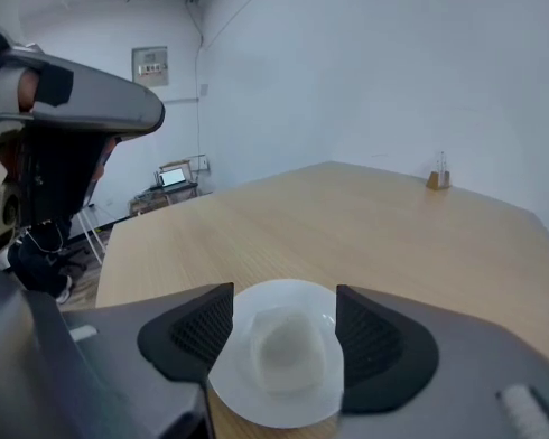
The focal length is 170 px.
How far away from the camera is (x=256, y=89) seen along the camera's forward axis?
103.9 cm

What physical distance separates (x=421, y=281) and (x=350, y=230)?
0.152 m

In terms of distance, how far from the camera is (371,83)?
19.97 inches

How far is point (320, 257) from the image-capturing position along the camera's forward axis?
0.835 ft

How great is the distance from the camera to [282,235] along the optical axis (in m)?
0.312

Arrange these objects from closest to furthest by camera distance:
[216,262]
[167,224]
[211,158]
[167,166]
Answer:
[216,262] < [167,224] < [167,166] < [211,158]

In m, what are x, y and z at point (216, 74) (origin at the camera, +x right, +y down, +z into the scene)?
(-0.628, -1.478, 1.367)

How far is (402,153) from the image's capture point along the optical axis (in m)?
0.543

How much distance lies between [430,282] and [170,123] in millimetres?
2459

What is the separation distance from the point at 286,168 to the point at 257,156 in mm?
342

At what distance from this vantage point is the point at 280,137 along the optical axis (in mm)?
1045

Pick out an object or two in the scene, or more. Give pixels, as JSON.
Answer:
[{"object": "round white bowl", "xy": [282, 365]}]

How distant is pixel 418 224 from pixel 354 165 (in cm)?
52.4

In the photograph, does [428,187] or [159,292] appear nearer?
[159,292]

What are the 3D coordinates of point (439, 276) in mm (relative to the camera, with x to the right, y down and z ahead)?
(234, 87, 176)

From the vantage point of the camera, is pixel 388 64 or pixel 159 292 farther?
pixel 388 64

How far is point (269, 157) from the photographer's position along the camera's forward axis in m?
1.208

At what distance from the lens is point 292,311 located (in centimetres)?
18.4
